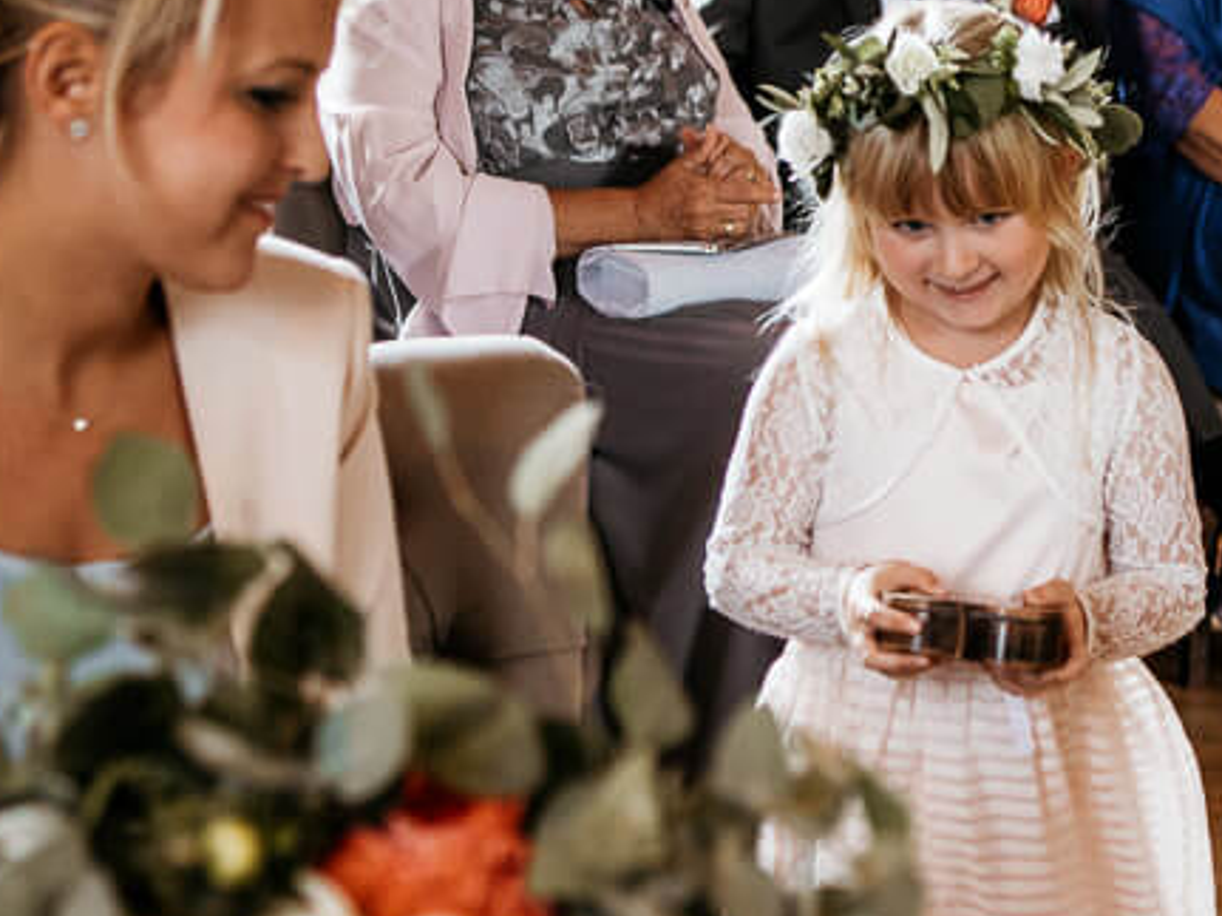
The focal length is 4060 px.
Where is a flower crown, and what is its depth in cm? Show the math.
Position in the image: (954, 86)
Edges: (769, 106), (1098, 69)
Apparent span = √((1098 − 769)² + (106 − 69)²) = 331 px
Physical span ≈ 24.6 cm
Depth = focal length × physical span / apparent span = 4060 × 24.6 / 331 = 301.7 cm
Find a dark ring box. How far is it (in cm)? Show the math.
Position in the image: (976, 630)
Edges: (877, 630), (1061, 639)
Apparent span = √((1061 − 877)² + (639 − 630)²) = 184 px
Physical span ≈ 12.8 cm
Depth = focal length × physical span / apparent span = 4060 × 12.8 / 184 = 282.4 cm
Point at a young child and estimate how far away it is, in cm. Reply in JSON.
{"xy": [988, 506], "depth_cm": 296.5}
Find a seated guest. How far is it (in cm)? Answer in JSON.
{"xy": [554, 131], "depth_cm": 373.6}
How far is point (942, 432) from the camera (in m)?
2.969
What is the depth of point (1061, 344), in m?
3.008
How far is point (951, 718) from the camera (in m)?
2.918
